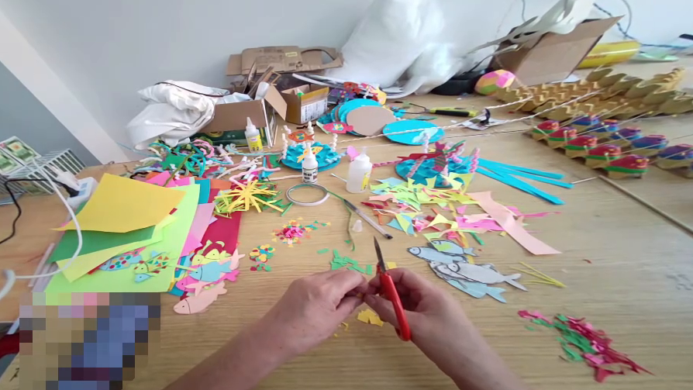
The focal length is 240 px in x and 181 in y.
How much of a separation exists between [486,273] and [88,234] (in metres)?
0.675

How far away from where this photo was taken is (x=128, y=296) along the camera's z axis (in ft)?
0.878

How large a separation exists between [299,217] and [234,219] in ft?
0.419

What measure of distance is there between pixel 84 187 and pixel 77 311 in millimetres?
450

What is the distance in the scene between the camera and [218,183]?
51.8 centimetres

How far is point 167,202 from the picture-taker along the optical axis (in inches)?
17.29

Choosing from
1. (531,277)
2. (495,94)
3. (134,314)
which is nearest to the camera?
(134,314)

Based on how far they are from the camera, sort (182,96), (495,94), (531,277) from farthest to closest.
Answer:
(495,94) → (182,96) → (531,277)

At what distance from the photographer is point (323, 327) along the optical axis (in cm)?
21.7

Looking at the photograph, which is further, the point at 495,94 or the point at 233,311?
the point at 495,94

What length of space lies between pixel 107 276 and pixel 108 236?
0.116 m

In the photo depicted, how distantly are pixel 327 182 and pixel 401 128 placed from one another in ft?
1.131

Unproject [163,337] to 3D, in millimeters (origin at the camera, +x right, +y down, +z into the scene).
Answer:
(-232, 250, 260)

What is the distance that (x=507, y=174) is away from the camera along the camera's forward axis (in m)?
0.619

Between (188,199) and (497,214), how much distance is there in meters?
0.576

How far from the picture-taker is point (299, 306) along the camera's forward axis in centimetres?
21.6

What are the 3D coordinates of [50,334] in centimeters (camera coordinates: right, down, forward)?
(-37.8, 24.8, 21.3)

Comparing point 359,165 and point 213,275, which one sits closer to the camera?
point 213,275

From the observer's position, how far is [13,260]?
0.293 meters

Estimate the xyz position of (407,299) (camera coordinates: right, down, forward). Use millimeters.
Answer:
(57, 141, 278)

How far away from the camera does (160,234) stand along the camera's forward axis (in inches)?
14.92

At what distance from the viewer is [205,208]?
44.7cm

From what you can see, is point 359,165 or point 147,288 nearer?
point 147,288
